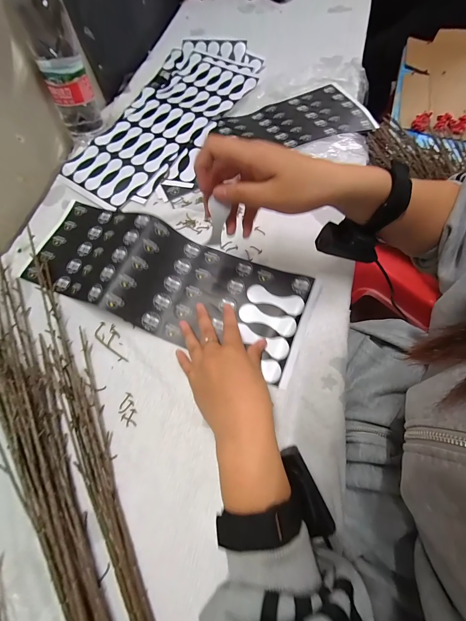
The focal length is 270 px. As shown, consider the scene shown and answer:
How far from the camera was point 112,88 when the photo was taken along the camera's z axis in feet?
1.850

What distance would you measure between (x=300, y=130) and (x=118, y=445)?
542 mm

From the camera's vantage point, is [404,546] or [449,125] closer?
[404,546]

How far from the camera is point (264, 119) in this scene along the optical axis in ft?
1.631

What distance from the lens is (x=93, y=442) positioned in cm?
29.1

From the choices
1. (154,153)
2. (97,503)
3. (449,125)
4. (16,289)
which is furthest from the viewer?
(449,125)

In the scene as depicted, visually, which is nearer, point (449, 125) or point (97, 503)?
point (97, 503)

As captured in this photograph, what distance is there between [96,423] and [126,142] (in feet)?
1.487

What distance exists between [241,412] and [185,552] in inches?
6.24

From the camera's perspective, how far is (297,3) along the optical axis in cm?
67.6

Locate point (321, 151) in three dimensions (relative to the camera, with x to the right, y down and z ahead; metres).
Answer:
(0.138, -0.250, 0.427)

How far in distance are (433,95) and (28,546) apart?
54.72 inches

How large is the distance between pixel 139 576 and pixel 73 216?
0.455 meters

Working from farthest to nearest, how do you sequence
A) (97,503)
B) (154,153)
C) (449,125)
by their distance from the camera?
(449,125) → (154,153) → (97,503)

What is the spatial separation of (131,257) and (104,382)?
6.18 inches

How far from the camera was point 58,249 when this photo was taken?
1.308 ft

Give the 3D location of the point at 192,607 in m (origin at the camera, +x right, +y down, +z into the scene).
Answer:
(-0.037, 0.270, 0.247)

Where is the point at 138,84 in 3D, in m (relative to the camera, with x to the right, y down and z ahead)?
(-0.200, -0.478, 0.574)

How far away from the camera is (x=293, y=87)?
52.0 cm

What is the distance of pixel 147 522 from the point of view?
0.883ft

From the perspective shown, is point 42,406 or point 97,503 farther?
point 42,406

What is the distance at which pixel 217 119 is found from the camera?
49.4 centimetres

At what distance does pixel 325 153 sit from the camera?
0.422 m
